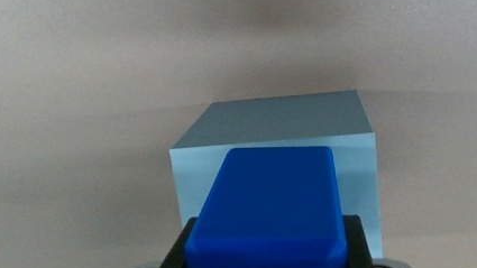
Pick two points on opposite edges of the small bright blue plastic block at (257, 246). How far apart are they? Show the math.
Real size ≈ 4.5 cm
Opposite edges: (185, 246), (346, 246)
Apparent size = 346 − 185 = 161 px
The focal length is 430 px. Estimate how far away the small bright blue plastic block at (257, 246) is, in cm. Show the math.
Distance = focal length × real size / apparent size = 430 × 4.5 / 161 = 12.0 cm
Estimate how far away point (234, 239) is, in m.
0.124
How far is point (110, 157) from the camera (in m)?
0.274
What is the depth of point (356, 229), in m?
0.134
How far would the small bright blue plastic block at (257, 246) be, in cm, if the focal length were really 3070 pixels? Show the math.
Distance = focal length × real size / apparent size = 3070 × 4.5 / 161 = 85.8 cm
